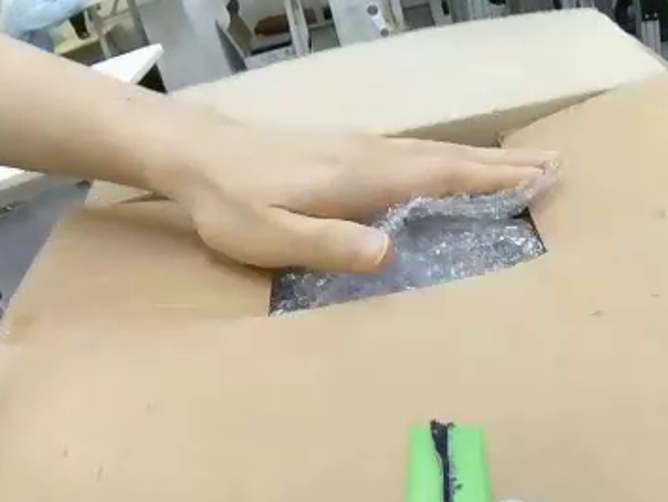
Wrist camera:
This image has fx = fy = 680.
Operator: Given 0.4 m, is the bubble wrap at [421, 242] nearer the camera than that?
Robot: yes
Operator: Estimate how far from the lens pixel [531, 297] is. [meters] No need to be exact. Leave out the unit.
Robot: 0.21
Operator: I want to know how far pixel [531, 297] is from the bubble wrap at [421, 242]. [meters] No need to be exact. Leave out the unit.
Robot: 0.06
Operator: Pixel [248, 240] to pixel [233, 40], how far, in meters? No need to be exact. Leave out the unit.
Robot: 4.24
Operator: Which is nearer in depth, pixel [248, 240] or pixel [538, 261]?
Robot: pixel [538, 261]
